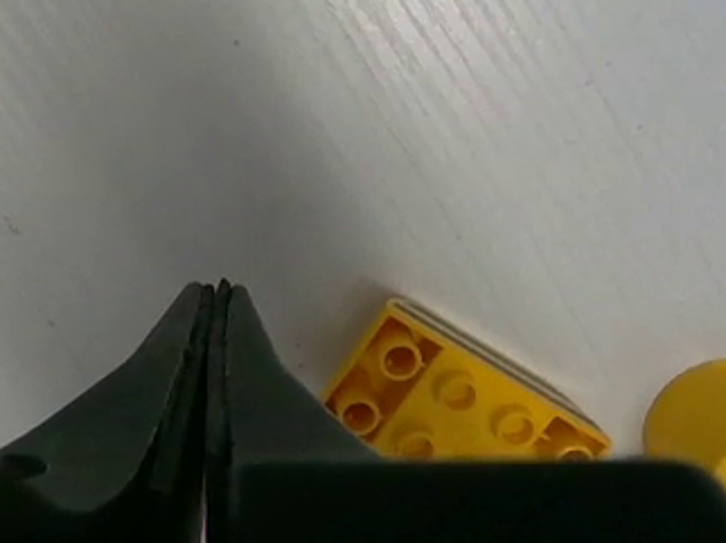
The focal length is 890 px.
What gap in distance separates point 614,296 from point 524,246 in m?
0.026

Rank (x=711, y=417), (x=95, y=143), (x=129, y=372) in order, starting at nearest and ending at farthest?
1. (x=129, y=372)
2. (x=95, y=143)
3. (x=711, y=417)

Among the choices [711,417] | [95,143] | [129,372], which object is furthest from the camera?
[711,417]

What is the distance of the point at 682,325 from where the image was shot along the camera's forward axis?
22.7cm

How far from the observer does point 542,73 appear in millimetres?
201

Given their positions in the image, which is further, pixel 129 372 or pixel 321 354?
pixel 321 354

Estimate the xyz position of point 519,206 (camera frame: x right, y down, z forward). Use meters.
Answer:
(0.036, -0.016, 0.211)

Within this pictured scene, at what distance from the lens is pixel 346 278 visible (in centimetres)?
21.3

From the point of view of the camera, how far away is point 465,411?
206mm

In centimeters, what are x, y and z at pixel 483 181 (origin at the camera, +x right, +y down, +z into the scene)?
(2.7, -2.1, 20.8)

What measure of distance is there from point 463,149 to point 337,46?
38 millimetres

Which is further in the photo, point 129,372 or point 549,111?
point 549,111

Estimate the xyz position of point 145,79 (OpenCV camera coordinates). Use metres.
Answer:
(-0.049, -0.043, 0.191)

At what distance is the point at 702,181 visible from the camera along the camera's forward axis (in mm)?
214

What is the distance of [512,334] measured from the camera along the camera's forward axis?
0.730 feet

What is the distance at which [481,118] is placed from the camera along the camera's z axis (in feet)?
0.667

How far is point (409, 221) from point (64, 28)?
9.0cm

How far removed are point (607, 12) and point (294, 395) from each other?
0.138m

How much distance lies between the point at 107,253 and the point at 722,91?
0.479 feet

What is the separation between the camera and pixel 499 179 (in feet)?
0.685

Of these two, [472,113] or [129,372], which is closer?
[129,372]

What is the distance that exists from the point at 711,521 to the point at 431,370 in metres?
0.170

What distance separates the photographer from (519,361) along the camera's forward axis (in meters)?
0.225
